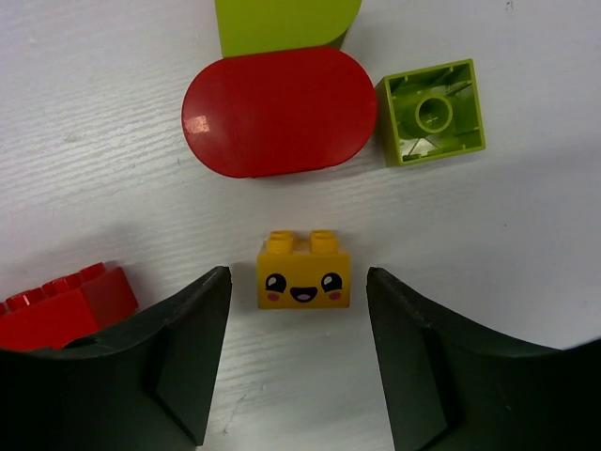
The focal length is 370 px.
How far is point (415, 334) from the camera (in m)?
0.09
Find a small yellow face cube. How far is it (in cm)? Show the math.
Location: (301, 272)
Edge pixels: (257, 270), (349, 268)
Size in the image = √((349 − 257)² + (270 − 268)²) = 92 px
Real size ≈ 3.1 cm
Depth = focal length × real size ÷ size in the image = 370 × 3.1 ÷ 92 = 12.5 cm
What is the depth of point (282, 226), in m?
0.15
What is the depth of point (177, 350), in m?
0.09
